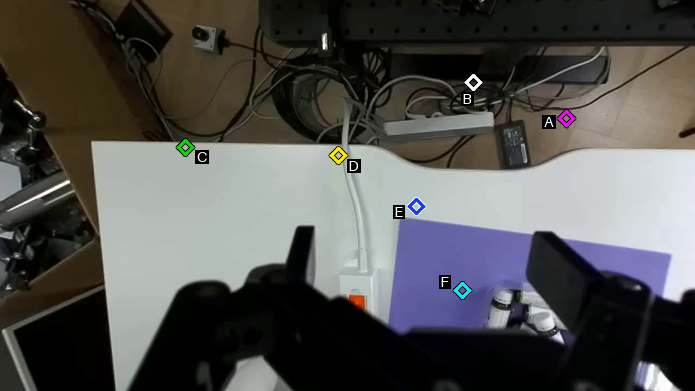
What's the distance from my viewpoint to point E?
21.3 inches
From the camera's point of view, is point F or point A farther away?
point A
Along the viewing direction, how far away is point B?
46.3 inches
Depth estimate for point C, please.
24.1 inches
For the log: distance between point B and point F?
32.1 inches
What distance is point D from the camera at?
21.9 inches
